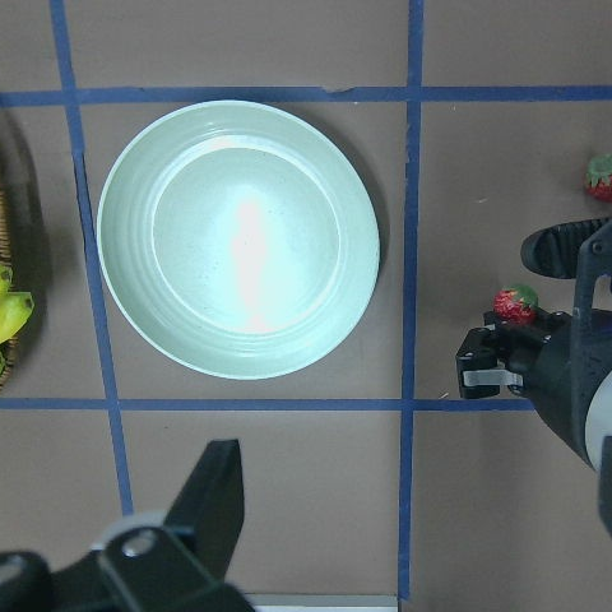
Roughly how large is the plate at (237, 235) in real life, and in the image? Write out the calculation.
Actual span ≈ 19.6 cm
Edge pixels: (97, 239), (378, 239)
Apparent span = 378 − 97 = 281 px
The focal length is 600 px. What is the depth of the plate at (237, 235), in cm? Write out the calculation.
Depth = focal length × actual span / apparent span = 600 × 19.6 / 281 = 41.9 cm
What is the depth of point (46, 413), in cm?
48.7
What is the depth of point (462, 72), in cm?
40.4
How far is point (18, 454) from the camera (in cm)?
50.0
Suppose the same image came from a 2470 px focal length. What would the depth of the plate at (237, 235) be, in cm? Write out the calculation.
Depth = focal length × actual span / apparent span = 2470 × 19.6 / 281 = 172.3 cm
